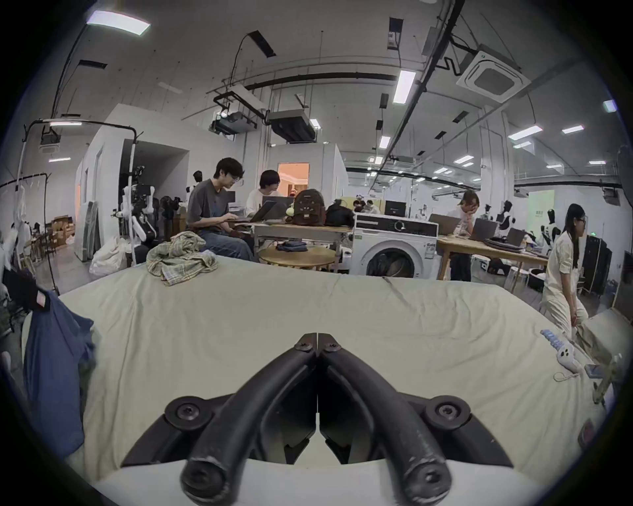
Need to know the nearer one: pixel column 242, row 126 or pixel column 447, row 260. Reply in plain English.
Pretty sure it's pixel column 447, row 260.
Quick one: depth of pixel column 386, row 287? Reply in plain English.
It's about 27.3 inches away.
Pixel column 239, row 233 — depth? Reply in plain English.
60.8 inches or so.
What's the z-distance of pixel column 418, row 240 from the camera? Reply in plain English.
Maybe 42.6 inches.
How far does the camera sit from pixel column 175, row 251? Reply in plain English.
Its depth is about 26.4 inches.
